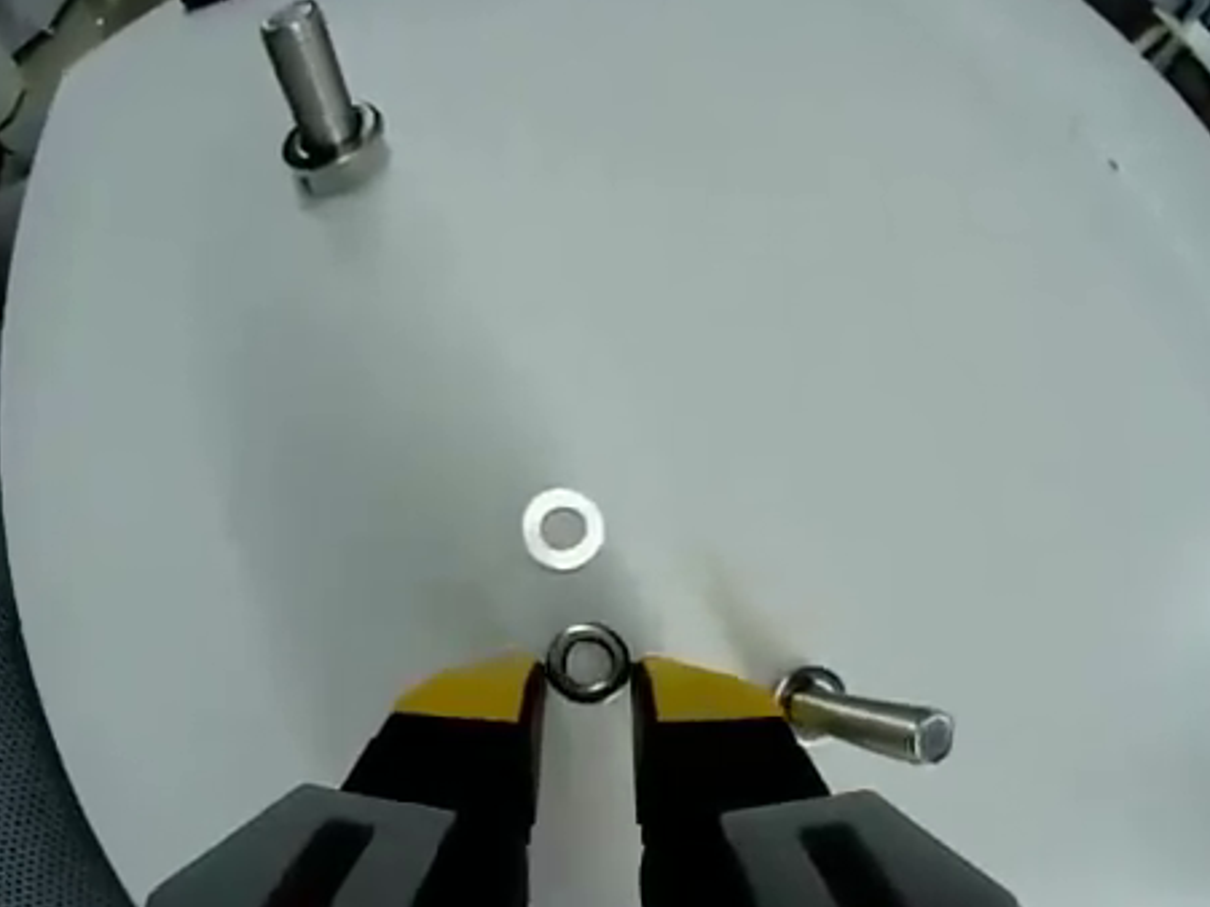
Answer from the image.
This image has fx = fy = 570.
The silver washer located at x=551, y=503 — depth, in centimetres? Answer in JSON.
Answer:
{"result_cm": 13.7}
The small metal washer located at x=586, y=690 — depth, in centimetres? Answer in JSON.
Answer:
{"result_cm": 11.9}
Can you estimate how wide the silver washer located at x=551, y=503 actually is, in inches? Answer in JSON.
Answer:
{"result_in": 0.8}
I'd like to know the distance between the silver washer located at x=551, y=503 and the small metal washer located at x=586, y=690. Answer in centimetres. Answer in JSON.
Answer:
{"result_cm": 4.6}
